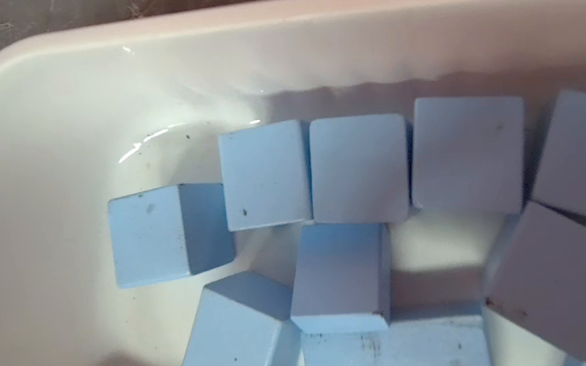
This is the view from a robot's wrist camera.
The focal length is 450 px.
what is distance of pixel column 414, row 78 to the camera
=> 5 inches
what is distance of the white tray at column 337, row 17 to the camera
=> 4 inches
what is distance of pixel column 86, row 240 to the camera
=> 8 inches
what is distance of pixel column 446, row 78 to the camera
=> 5 inches
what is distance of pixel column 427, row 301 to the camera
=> 6 inches
